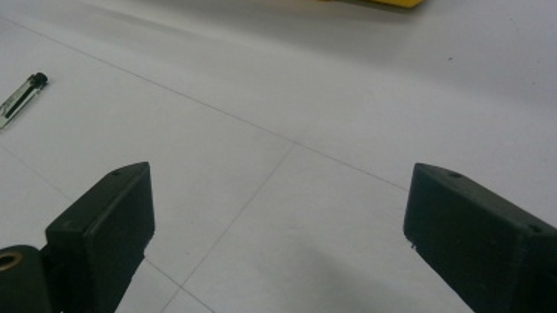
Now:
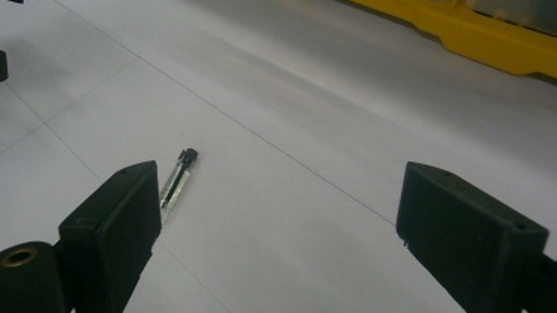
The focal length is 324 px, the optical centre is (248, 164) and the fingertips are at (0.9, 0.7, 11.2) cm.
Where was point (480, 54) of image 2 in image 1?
out of view
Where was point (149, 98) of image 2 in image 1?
[17, 50]
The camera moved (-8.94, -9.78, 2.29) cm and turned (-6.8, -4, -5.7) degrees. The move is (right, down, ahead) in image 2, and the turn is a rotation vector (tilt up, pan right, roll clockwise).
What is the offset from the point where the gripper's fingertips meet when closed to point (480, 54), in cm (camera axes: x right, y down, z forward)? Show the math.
Same point in image 1: out of view, so can't triangulate
Depth: about 22.7 cm
Right of the camera: about 16.4 cm
Down from the camera: about -7.8 cm
Offset = (right, down, depth) - fingertips = (16.4, -7.8, 22.7) - (0.9, 0.7, 11.2) = (15.5, -8.5, 11.5) cm
Between the fingers? no
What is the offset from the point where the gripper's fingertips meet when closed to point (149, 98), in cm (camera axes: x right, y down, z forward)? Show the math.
Same point in image 1: (17, 50)
Lens distortion: small
Without the rotation = (17, 50) rotated by (6.8, 4, 5.7) degrees = (53, -11)
Shift in y = -11 - 98 = -109 px
Pixels from centre = -11 - 164 = -175 px
Depth = (focal length * move down - pixels from centre * move ahead) / shift = (324 * (-9.78) - (-175) * 2.29) / (-109) = (-3168.72 - (-400.75)) / (-109) = -2767.97 / (-109) = 25.4 cm
Right of the camera = (x - centre x) * depth / focal length = (149 - 248) * 25.4 / 324 = -7.8 cm
Down from the camera = (y - centre y) * depth / focal length = (98 - 164) * 25.4 / 324 = -5.2 cm
Offset = (right, down, depth) - fingertips = (-7.8, -5.2, 25.4) - (0.9, 0.7, 11.2) = (-8.7, -5.9, 14.2) cm
Between the fingers? no
